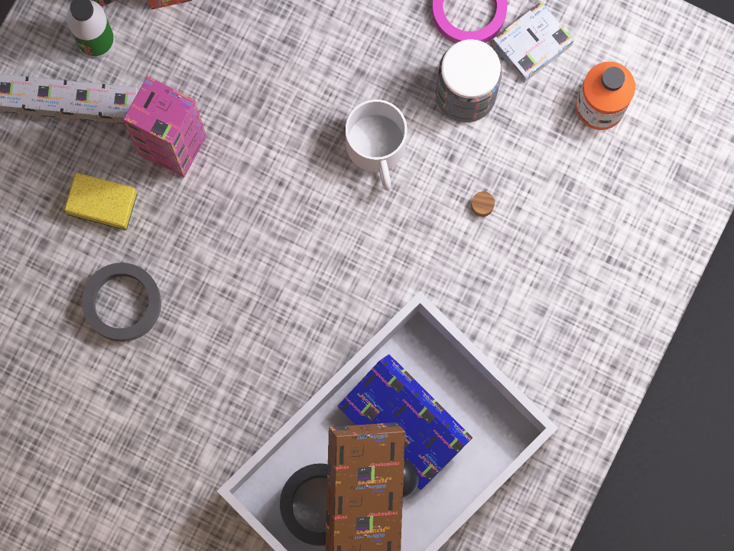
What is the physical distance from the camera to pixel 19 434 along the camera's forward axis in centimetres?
274.1

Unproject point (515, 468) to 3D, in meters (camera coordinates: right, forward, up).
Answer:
(0.197, 2.661, -0.256)

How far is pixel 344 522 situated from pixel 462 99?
1.922 feet

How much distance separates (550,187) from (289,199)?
14.37 inches

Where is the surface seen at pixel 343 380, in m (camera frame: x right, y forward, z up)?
(-0.031, 2.708, -0.142)

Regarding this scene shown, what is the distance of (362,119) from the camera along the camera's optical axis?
2.81 metres

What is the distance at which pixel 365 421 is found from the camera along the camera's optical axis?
2702 millimetres

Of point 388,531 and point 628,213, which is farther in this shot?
point 628,213

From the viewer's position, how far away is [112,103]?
2.78 meters

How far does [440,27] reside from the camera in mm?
2822

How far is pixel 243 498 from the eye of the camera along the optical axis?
107.28 inches

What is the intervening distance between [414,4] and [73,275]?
24.09 inches

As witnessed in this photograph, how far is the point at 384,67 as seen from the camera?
2.83 metres

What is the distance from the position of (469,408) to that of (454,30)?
0.53m

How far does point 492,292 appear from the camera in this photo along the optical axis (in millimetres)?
2777

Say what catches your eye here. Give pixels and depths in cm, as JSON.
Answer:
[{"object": "sponge", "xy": [100, 201], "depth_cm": 276.4}, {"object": "mug", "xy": [376, 137], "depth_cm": 281.0}]
